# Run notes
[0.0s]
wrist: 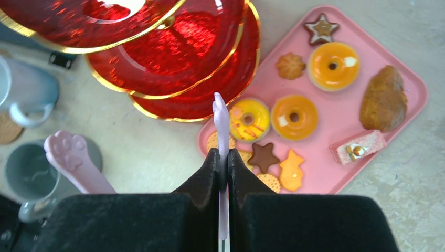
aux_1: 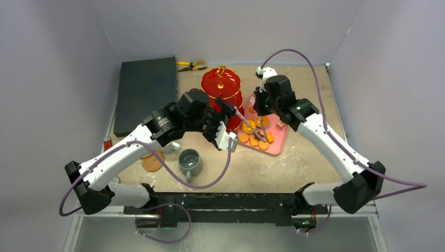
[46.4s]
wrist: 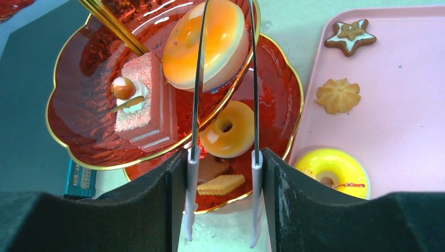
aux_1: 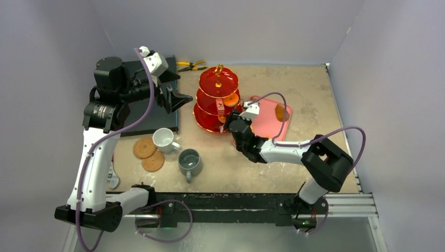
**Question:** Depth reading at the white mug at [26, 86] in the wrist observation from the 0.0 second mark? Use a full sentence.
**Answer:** The range from the camera to the white mug at [26, 86] in the wrist observation from the 0.0 second mark is 34.6 cm.

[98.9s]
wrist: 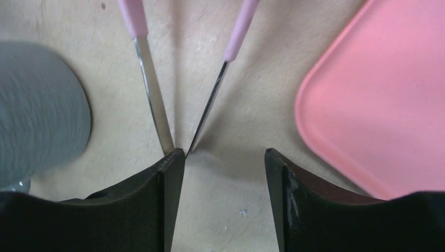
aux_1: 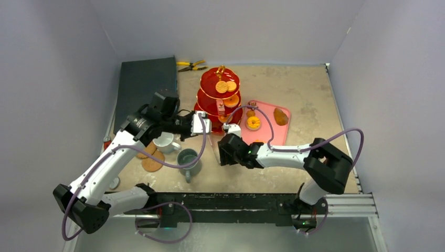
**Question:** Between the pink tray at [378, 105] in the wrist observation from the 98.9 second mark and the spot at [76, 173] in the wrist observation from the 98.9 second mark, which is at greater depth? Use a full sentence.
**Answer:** Between the pink tray at [378, 105] in the wrist observation from the 98.9 second mark and the spot at [76, 173] in the wrist observation from the 98.9 second mark, the one lying at greater depth is the spot at [76, 173] in the wrist observation from the 98.9 second mark.

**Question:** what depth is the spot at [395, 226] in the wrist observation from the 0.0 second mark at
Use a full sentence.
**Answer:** Measured from the camera, the spot at [395, 226] in the wrist observation from the 0.0 second mark is 34.6 cm away.

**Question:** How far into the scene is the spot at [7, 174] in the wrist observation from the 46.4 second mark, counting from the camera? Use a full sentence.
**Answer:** The spot at [7, 174] in the wrist observation from the 46.4 second mark has a depth from the camera of 35.5 cm.

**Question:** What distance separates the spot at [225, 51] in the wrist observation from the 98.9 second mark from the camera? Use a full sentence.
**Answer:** Looking through the camera, the spot at [225, 51] in the wrist observation from the 98.9 second mark is about 14.6 cm away.

